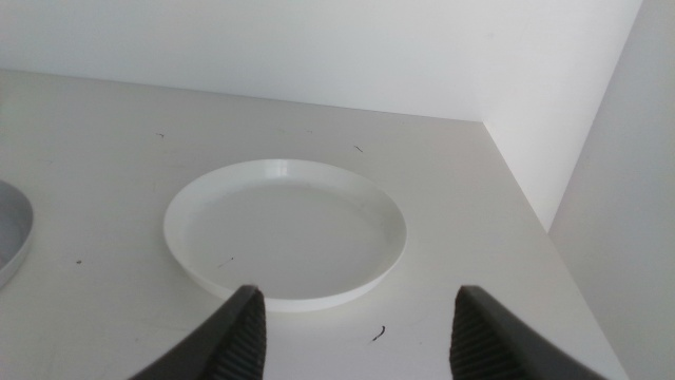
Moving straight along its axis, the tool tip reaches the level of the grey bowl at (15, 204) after 0.244 meters.
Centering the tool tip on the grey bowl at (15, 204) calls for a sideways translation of 0.259 meters to the left.
